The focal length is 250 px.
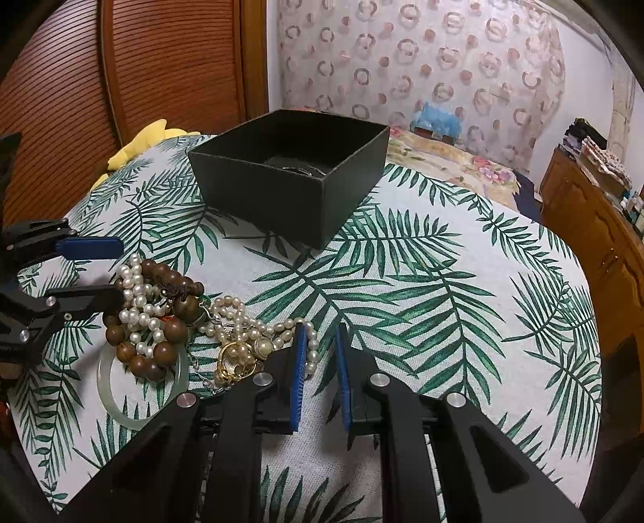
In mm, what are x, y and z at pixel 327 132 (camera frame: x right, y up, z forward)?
(7, 141, 223)

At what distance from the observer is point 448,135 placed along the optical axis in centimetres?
142.2

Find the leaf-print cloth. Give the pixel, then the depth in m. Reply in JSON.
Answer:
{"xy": [423, 281], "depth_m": 0.153}

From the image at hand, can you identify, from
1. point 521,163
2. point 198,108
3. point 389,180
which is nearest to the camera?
point 389,180

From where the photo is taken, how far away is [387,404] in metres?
0.067

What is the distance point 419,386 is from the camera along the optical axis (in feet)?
0.364

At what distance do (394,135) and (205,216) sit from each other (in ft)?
3.916

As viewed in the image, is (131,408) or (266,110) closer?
(131,408)

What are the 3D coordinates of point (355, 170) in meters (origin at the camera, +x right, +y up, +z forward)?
(0.024, 0.069, 0.158)

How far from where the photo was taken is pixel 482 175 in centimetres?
90.3

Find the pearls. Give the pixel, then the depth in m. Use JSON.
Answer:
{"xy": [238, 322], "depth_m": 0.130}

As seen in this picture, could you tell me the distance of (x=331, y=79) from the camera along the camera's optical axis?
1576 mm

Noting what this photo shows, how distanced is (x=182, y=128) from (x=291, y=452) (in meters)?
1.196

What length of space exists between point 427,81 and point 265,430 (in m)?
2.068

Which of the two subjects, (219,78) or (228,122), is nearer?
(219,78)

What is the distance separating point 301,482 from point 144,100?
44.52 inches

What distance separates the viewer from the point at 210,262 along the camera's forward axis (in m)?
0.164

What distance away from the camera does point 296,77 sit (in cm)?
166.1

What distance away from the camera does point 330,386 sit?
0.113 meters
